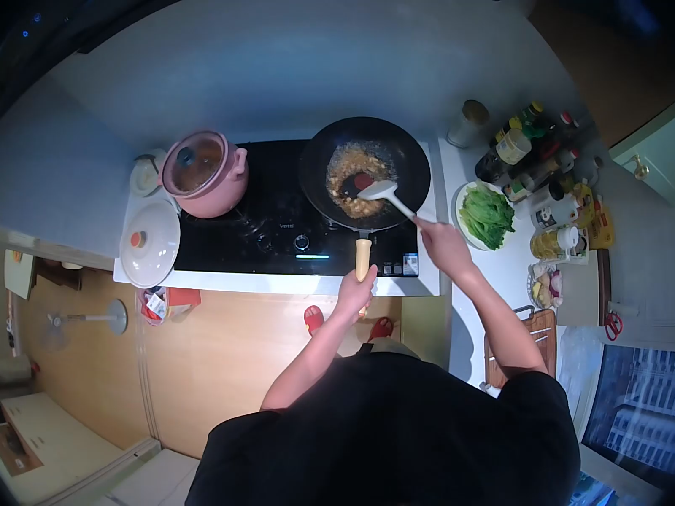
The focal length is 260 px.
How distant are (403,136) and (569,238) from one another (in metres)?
0.533

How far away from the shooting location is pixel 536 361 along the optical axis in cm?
31.2

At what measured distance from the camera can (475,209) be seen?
2.030 ft

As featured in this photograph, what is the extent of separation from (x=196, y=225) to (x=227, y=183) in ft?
0.758

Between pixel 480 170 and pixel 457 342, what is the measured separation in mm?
501

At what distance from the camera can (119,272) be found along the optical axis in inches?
27.65

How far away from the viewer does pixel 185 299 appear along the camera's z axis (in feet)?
4.215

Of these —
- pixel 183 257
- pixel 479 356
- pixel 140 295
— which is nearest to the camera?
pixel 479 356

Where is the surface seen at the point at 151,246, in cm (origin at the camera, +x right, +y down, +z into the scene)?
(-63.8, -3.0, 73.4)

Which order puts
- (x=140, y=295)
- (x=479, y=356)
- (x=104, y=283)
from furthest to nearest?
(x=104, y=283) → (x=140, y=295) → (x=479, y=356)

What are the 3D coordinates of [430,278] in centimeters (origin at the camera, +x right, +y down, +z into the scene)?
(26.9, 7.3, 72.1)

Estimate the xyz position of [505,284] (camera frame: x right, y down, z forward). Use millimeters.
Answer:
(476, 84, 625)

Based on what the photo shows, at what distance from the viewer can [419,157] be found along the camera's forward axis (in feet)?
2.000

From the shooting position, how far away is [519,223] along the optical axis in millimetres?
641

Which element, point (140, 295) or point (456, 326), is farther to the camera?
point (140, 295)

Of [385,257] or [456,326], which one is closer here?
[456,326]

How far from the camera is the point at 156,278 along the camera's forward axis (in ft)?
2.394

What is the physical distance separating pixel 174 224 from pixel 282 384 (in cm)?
64.0

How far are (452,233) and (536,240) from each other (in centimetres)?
47.7

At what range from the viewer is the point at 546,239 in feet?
1.994

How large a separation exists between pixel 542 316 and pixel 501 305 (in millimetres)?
424

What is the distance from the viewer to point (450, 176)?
27.21 inches

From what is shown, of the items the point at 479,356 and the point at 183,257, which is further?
the point at 183,257
